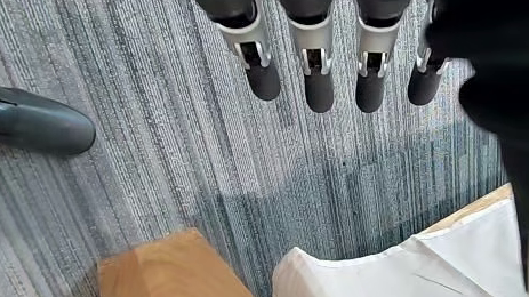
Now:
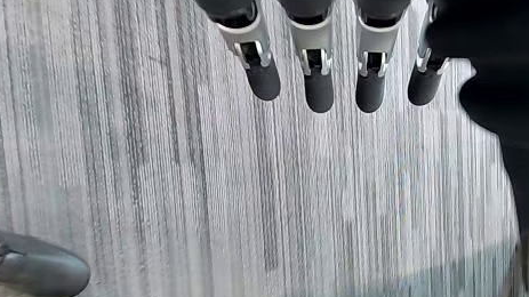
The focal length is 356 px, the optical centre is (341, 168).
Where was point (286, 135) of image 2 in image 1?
out of view
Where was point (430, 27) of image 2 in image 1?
on the gripper
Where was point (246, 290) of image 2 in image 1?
[265, 146]
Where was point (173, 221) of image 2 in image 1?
[171, 71]
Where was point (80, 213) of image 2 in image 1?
[66, 62]
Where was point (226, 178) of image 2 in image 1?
hidden
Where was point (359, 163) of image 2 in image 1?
hidden
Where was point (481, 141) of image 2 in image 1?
out of view
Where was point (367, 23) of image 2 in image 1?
on the gripper
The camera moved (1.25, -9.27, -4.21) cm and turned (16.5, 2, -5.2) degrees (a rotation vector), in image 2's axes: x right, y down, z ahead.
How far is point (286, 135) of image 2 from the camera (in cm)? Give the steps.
Same point in image 1: out of view, so can't triangulate
Estimated depth ≈ 65.7 cm
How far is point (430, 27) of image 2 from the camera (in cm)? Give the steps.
Same point in image 1: it moves with the camera, so can't triangulate
Estimated depth ≈ 7.0 cm
